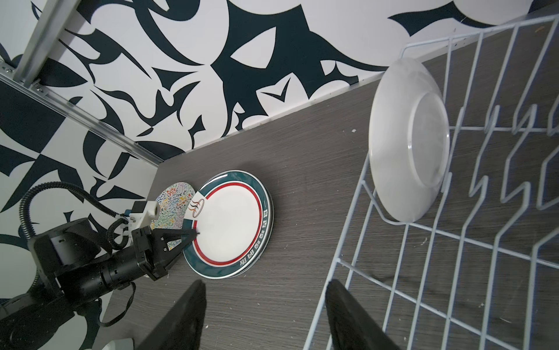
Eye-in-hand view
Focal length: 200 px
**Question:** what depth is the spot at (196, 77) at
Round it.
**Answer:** I'd estimate 50 cm.

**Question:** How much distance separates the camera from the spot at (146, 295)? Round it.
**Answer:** Looks like 49 cm.

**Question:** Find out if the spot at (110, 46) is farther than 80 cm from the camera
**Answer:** No.

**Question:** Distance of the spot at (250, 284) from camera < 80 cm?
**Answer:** Yes.

